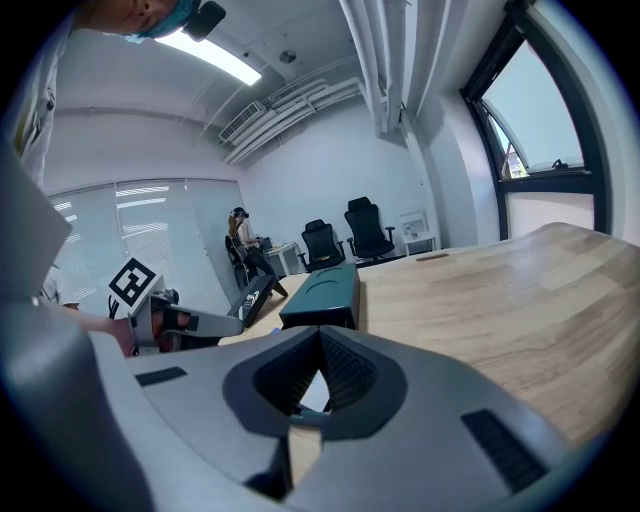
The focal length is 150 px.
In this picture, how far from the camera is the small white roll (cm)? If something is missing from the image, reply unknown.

unknown

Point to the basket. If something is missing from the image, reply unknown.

unknown

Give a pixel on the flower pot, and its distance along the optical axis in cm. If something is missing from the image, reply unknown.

unknown

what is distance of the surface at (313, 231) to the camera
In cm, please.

The depth of the surface at (313, 231) is 245cm.

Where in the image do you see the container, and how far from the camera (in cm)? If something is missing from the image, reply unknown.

(325, 284), 37cm

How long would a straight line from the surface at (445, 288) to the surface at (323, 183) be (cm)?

The surface at (445, 288) and the surface at (323, 183) sit about 248cm from each other.

